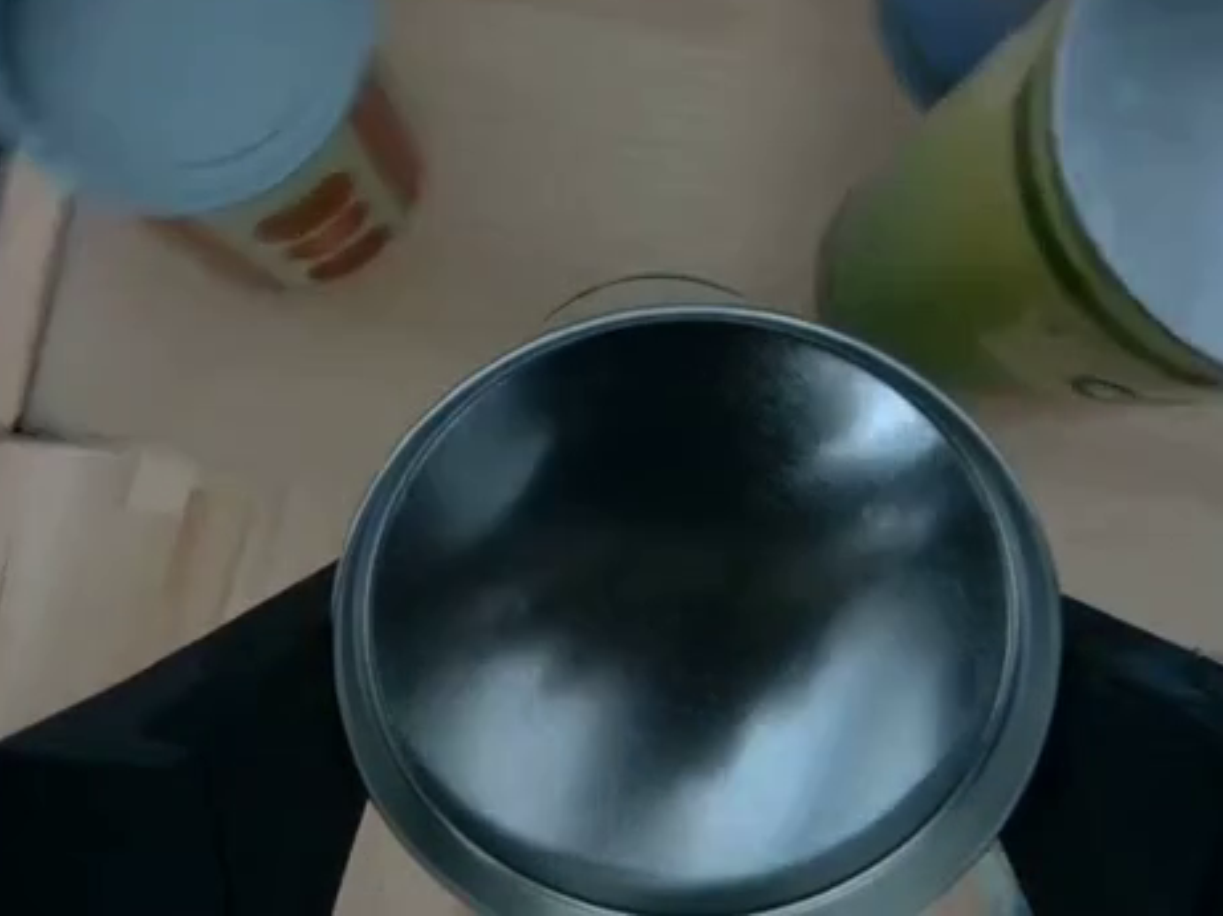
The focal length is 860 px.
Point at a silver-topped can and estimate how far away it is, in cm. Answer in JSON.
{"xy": [693, 611], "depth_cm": 8.1}
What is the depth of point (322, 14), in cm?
14.4
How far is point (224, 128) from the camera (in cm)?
14.3
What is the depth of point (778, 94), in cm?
20.2
